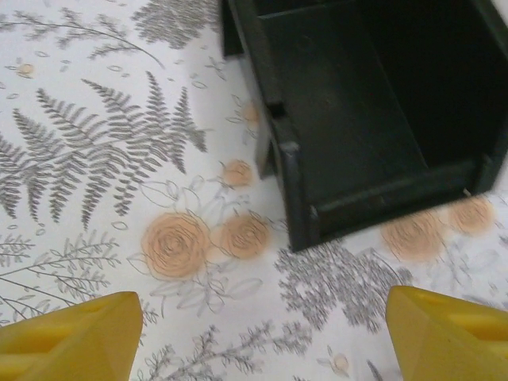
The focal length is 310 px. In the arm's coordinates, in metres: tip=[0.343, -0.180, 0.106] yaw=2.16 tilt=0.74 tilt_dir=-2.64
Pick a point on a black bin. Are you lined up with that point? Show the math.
Black bin: at (357, 119)
Going straight down, the gripper lands at: (249, 293)
Gap right in the image ≈ 0.073 m
Gap up in the image ≈ 0.111 m
Image right, in the arm's axes = (cos(yaw), sin(yaw)) = (cos(2.16), sin(2.16)) = (-0.556, 0.831)
Image up, in the arm's axes = (-sin(yaw), cos(yaw)) = (-0.831, -0.556)
Move = gap right × image right + gap up × image up = 0.073 × (-0.556, 0.831) + 0.111 × (-0.831, -0.556) = (-0.133, -0.001) m
New position = tip + move = (0.343, -0.180) + (-0.133, -0.001) = (0.210, -0.181) m
Distance to move = √((-0.133)² + (-0.001)²) = 0.133 m
Lined up (within 0.02 m)? 0.133 ≥ 0.02, so no
